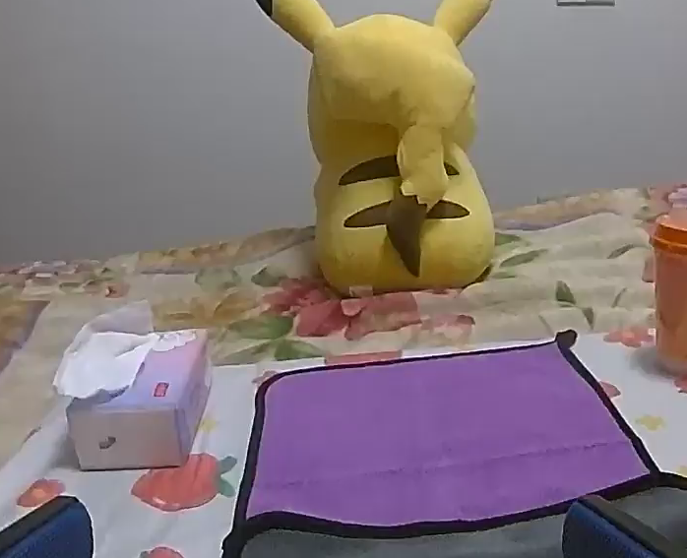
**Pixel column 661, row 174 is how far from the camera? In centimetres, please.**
200.3 cm

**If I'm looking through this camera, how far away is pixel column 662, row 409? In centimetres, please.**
56.9 cm

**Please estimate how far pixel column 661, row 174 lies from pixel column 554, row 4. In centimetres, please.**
58.9 cm

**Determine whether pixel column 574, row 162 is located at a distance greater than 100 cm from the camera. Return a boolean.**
True

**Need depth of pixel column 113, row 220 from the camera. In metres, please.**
1.976 m

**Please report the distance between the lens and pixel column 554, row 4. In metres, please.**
1.848 m

